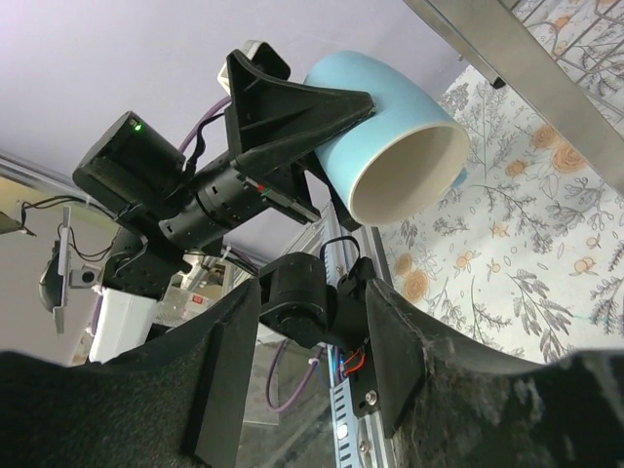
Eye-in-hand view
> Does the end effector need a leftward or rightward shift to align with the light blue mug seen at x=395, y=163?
Right
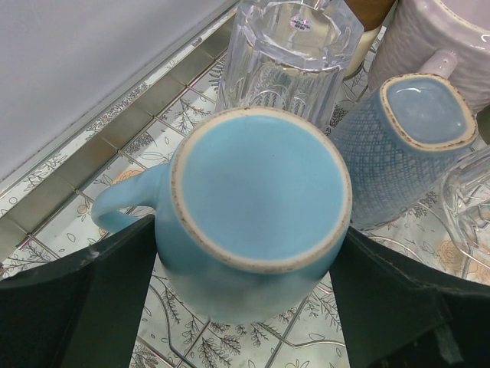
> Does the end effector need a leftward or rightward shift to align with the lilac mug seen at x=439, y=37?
Right
